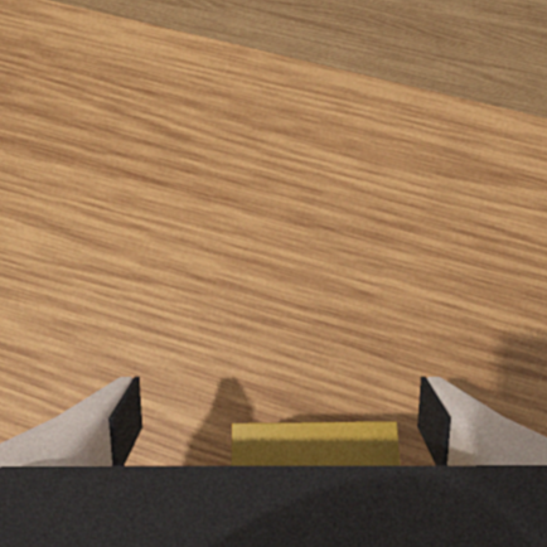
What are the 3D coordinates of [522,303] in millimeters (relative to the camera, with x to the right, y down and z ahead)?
(106, 13, 227)

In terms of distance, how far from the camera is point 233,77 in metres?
0.27

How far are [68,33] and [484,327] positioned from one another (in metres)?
0.25

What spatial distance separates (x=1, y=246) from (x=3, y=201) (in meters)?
0.02

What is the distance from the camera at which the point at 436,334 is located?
0.22 m

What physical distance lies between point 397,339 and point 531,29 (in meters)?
1.27

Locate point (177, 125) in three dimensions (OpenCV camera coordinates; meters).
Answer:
(-0.047, -0.072, 0.263)

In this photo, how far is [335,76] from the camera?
270 mm

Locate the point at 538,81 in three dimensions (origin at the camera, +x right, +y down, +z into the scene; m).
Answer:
(0.584, -0.422, 1.172)

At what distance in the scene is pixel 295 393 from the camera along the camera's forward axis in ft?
0.71

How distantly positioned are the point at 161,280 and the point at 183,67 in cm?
11.4

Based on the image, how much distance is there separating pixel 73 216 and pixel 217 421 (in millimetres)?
114

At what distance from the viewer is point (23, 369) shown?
0.738 ft

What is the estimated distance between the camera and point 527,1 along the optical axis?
1.25 m

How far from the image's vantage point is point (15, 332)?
231 millimetres

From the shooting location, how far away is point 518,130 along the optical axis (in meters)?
0.26

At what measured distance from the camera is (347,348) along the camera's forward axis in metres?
0.22
